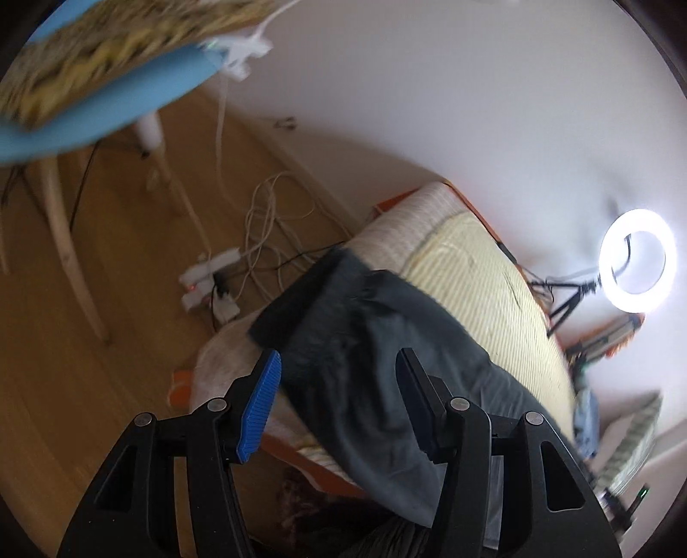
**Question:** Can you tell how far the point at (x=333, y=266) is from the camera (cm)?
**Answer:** around 19.3 cm

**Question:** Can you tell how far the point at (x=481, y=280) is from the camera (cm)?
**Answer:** around 38.0 cm

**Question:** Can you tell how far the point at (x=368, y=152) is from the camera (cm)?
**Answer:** around 67.8 cm

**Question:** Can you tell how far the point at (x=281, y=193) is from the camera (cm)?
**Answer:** around 74.9 cm

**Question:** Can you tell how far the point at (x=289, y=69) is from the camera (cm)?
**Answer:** around 63.0 cm

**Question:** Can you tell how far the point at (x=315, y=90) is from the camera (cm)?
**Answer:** around 63.7 cm

